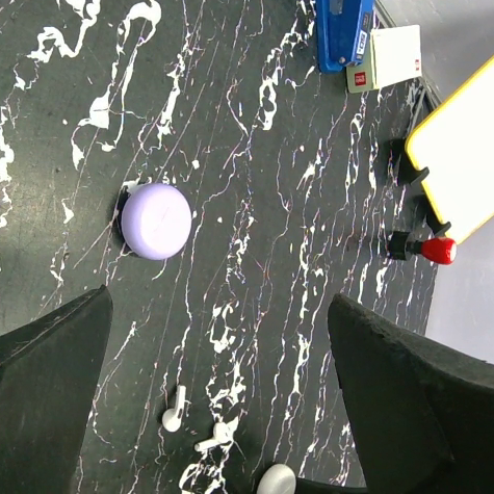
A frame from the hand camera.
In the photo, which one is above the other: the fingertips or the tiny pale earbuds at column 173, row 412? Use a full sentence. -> The fingertips appear above the tiny pale earbuds at column 173, row 412 in the photo.
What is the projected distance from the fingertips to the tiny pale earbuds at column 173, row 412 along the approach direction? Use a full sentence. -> Measured along the approach axis, the fingertips are short of the tiny pale earbuds at column 173, row 412 by 1.7 cm.
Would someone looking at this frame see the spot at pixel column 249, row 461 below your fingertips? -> Yes.
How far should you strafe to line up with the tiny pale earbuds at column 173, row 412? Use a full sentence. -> Centering the tool tip on the tiny pale earbuds at column 173, row 412 calls for a sideways translation of 3.4 cm to the left.
